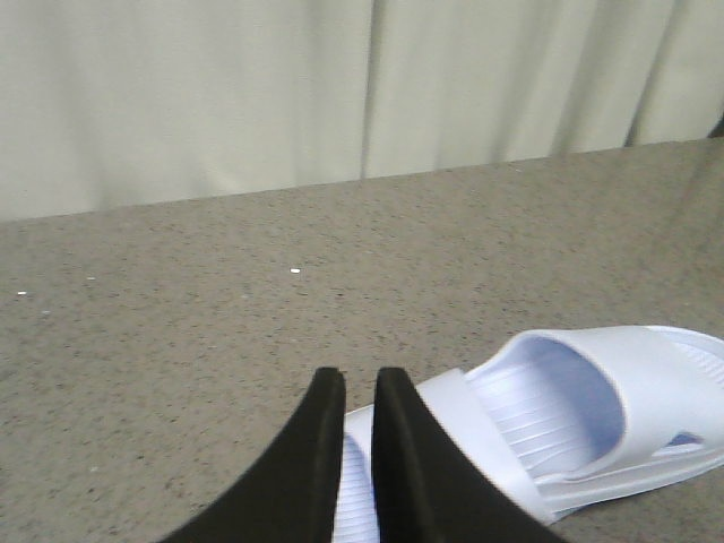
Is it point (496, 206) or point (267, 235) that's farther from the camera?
point (496, 206)
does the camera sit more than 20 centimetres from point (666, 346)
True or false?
true
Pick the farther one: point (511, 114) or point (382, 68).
point (511, 114)
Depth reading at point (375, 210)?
54.3 centimetres
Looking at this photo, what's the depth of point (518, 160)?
66.7 centimetres
